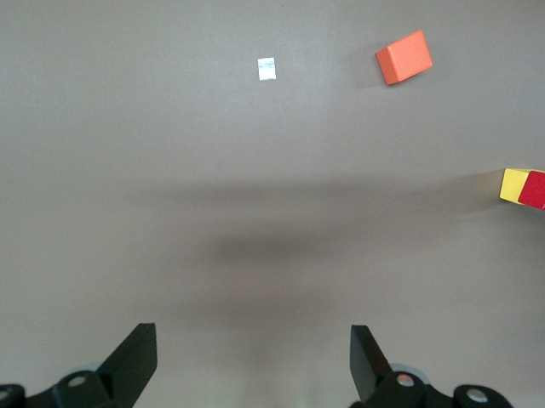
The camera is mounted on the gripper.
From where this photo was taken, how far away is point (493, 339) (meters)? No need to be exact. About 0.63 m.
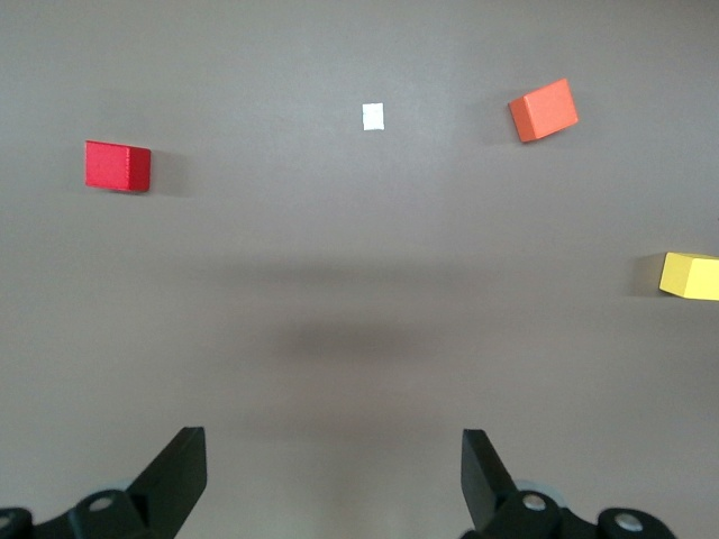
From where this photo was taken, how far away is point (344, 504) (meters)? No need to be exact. About 0.65 m.
